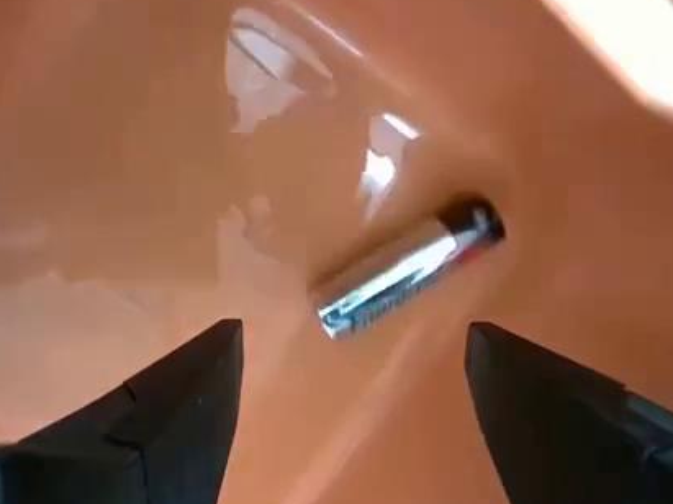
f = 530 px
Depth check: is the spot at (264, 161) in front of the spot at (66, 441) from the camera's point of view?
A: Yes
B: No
B
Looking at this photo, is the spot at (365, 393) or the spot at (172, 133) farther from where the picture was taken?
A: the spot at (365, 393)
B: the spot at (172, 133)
A
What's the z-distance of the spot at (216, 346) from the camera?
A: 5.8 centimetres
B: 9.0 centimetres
B
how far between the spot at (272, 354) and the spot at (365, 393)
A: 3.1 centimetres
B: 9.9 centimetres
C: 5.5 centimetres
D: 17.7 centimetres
A
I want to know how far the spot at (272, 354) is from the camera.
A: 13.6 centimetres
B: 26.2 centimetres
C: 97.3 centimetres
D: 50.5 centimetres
A
